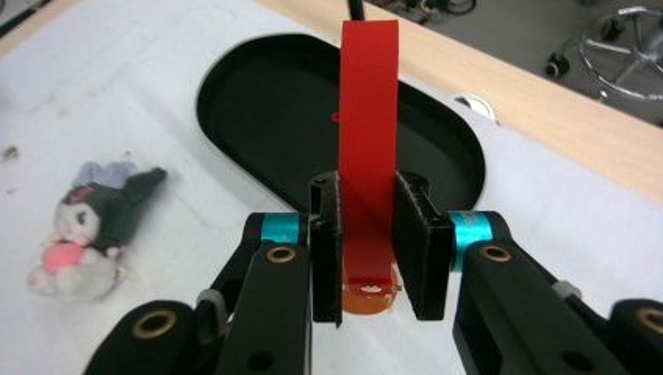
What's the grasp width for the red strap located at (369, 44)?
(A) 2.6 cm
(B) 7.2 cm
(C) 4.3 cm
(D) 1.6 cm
D

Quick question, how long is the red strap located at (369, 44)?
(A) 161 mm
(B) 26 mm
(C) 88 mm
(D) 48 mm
C

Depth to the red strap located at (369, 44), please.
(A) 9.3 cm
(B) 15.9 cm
A

